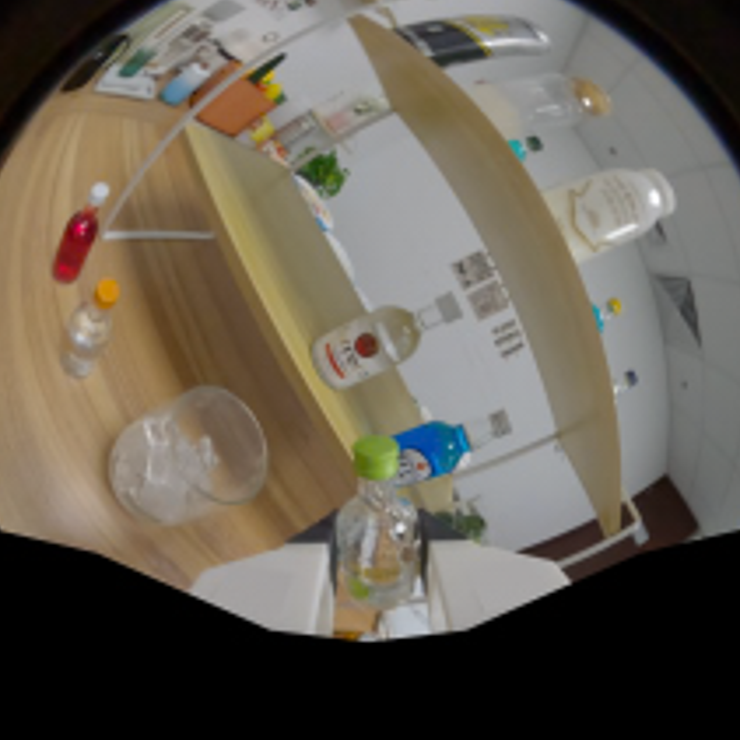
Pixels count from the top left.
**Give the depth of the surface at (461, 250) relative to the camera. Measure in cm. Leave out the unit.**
177.0

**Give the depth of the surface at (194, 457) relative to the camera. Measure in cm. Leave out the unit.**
18.0

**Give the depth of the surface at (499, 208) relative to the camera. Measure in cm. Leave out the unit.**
17.7

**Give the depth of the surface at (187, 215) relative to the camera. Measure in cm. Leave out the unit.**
34.6

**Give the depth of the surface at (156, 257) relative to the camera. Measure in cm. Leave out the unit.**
27.6

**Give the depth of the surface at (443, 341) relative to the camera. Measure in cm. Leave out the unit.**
196.7

